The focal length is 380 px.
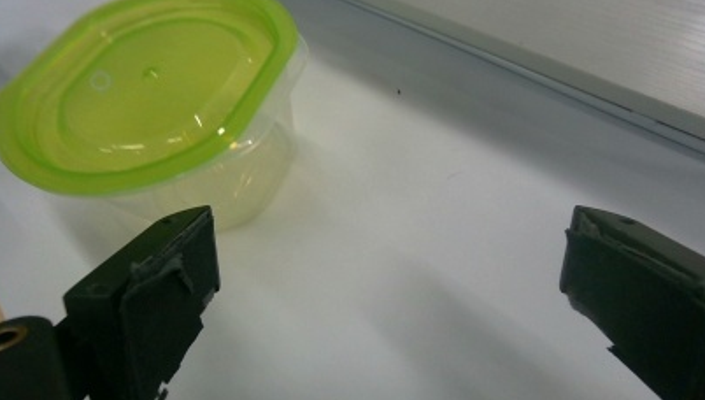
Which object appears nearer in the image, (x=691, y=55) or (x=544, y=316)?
(x=544, y=316)

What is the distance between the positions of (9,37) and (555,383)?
39.4 centimetres

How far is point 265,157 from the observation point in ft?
0.612

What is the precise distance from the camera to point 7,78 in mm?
252

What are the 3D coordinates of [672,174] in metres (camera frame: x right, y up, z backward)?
(0.129, 0.010, -0.151)

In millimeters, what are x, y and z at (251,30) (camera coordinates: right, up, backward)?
(-40, 66, -149)

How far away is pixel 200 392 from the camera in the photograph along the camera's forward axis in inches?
5.38

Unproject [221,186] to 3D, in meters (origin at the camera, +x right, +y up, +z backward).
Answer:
(-0.062, 0.006, -0.181)

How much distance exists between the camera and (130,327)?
6.0cm

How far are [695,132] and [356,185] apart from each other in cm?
13.7

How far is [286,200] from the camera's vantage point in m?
0.172

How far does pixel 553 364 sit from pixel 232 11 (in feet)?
0.581

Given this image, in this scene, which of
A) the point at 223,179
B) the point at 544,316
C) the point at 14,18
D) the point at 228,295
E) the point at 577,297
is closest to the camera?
the point at 577,297

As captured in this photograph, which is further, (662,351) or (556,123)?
(556,123)

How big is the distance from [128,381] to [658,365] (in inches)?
3.56

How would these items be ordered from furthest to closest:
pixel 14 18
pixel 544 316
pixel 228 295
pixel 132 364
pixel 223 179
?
pixel 14 18, pixel 223 179, pixel 228 295, pixel 544 316, pixel 132 364

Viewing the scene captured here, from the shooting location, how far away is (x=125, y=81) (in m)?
0.144

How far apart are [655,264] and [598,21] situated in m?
0.160

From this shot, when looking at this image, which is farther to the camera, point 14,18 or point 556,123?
point 14,18

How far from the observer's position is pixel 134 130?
13.1cm

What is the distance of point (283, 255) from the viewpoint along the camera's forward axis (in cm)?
15.9

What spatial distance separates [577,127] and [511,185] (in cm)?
4.4

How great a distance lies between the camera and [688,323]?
6.1 centimetres
